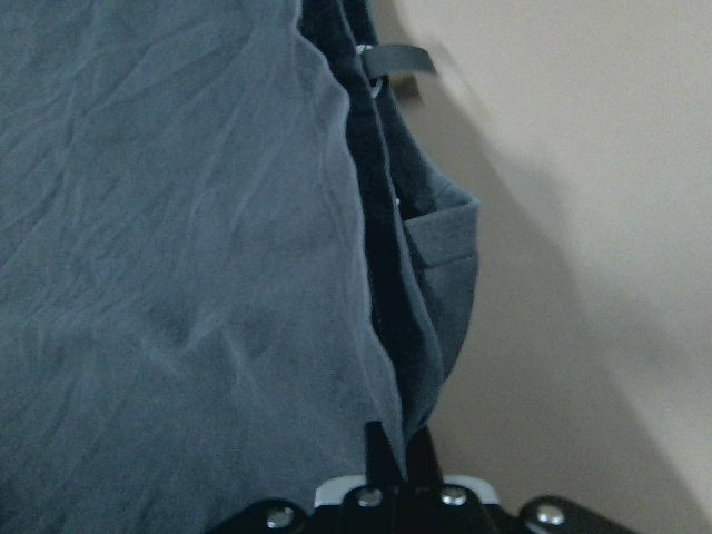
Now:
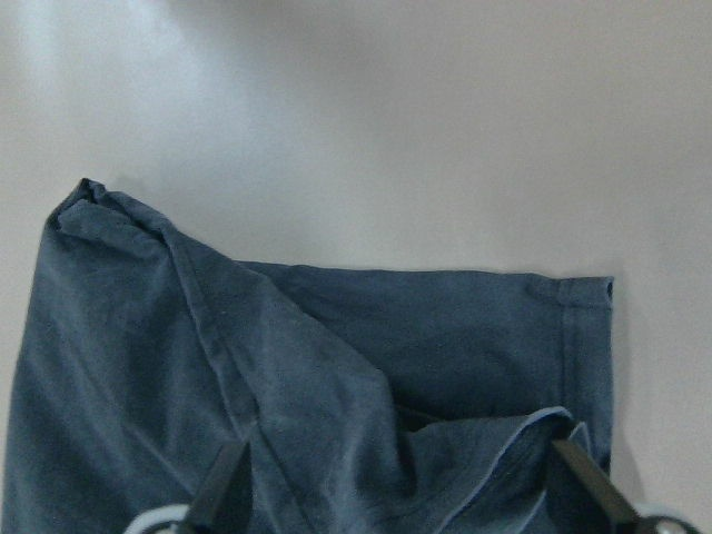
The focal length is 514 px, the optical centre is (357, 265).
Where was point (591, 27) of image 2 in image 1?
out of view
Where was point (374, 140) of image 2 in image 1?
out of view
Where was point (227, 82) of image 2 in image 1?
out of view
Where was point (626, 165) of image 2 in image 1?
out of view
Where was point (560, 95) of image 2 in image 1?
out of view
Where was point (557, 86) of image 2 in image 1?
out of view
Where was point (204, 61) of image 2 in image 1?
out of view
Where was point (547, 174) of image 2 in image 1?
out of view
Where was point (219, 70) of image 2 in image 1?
out of view
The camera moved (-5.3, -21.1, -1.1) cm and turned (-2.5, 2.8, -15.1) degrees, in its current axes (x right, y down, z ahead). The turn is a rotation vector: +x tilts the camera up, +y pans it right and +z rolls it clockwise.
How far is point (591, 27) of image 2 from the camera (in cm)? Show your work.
In image 1: out of view, so can't triangulate
Estimated depth ≈ 30.4 cm
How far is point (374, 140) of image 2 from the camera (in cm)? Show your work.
In image 1: out of view, so can't triangulate
Estimated depth ≈ 32.8 cm
